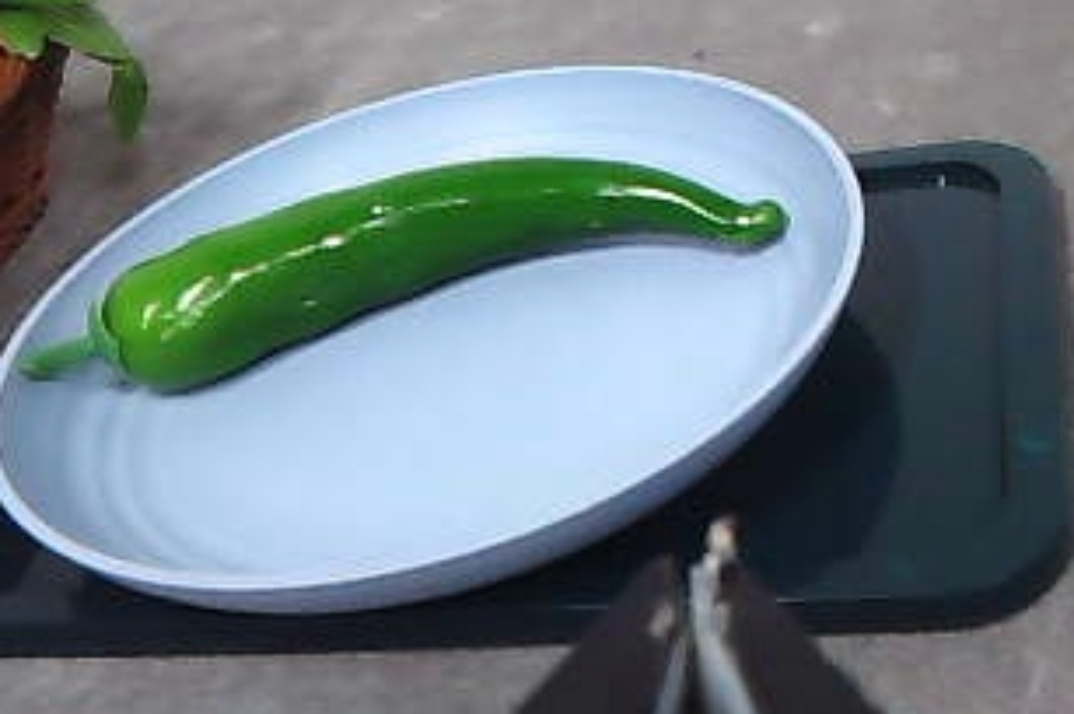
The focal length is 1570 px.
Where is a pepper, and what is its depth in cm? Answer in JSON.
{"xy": [383, 250], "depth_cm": 37.9}
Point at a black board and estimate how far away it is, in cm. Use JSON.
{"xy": [967, 407], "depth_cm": 32.6}
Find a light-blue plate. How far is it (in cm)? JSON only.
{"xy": [491, 456], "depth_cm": 33.8}
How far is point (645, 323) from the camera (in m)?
0.367
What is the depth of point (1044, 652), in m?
0.274
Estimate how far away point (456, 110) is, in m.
0.430
